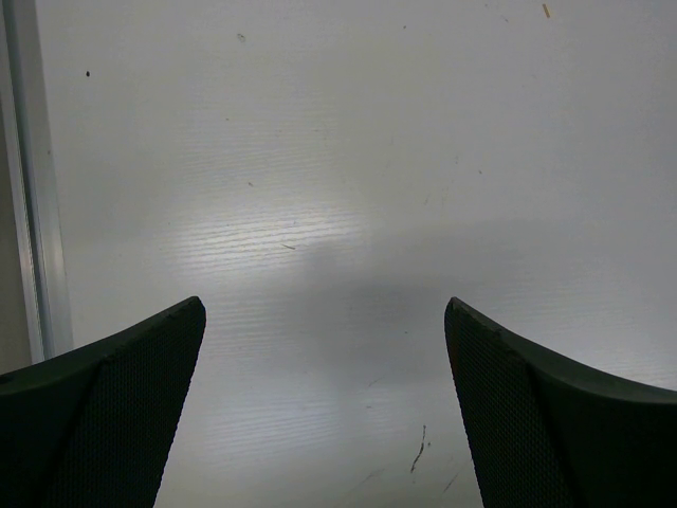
Guess how far the surface at column 548, row 114 is from the lens.
Answer:
Approx. 33.7 cm.
What is the depth value of the surface at column 585, row 474?
Answer:
Approx. 6.3 cm.
I'd like the distance from the camera to the surface at column 409, row 228.
Answer:
Approx. 33.1 cm.
What's the range from the camera to the surface at column 300, row 401?
Answer:
Approx. 32.7 cm.
What's the spatial distance between the surface at column 532, row 229 and the surface at column 409, row 228?
Answer:
Approx. 10.2 cm.
I want to know how far the surface at column 532, row 229 is from the camera.
Answer:
Approx. 33.7 cm.
Where along the depth axis is the surface at column 442, row 260, counting from the camera?
Answer:
Approx. 33.3 cm.
